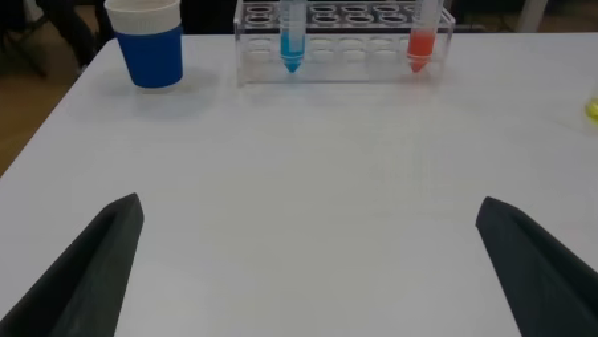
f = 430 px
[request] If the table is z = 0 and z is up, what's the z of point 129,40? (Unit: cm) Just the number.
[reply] 6.1
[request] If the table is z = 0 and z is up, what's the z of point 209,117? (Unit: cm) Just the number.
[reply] 0.0
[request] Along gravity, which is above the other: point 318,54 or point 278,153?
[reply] point 318,54
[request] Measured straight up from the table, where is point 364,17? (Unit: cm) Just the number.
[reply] 5.9
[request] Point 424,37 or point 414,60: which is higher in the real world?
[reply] point 424,37
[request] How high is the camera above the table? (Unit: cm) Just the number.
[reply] 22.6
